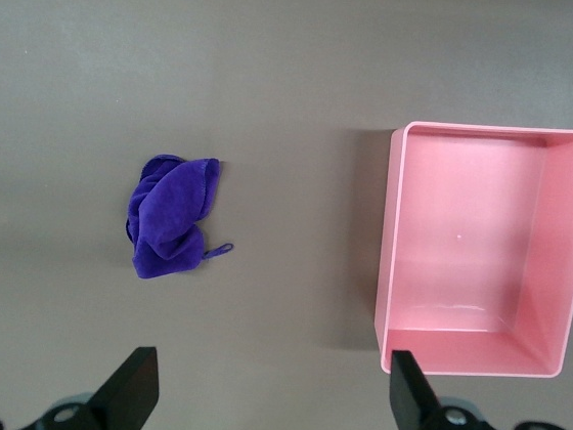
Question: From the tips of the fingers, how far forward along the approach axis is the purple cloth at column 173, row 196?
a. 23 cm b. 15 cm c. 35 cm
Answer: c

Question: Left or right: which way must the jaws travel to line up with the purple cloth?
a. right b. left
Answer: b

